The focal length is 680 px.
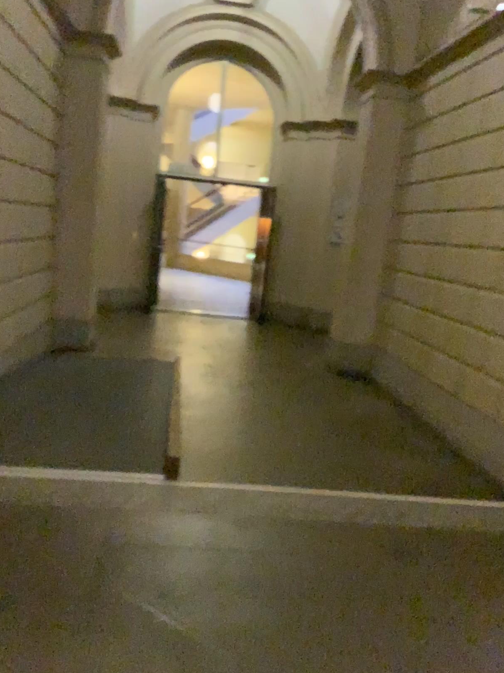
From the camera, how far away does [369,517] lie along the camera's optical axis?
2.60 m

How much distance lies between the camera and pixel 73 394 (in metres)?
4.30

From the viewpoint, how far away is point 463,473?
14.5 feet

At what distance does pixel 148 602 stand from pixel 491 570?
1.17 m

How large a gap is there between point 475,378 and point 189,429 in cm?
203

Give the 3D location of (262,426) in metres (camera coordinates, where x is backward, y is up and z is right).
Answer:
(-4.98, -0.66, 0.08)

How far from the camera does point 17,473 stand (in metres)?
2.69

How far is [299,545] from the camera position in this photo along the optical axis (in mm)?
2299

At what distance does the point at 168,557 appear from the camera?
2.12 m

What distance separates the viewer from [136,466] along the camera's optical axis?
304cm

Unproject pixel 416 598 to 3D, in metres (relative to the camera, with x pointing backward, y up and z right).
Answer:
(-2.04, -0.80, 0.50)

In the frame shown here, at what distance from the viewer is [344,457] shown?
4543mm

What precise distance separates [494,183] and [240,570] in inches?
140

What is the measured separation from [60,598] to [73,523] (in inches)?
18.3

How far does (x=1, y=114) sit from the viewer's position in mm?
4355

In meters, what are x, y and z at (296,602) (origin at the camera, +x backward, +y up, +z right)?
(-1.94, -0.77, 0.13)
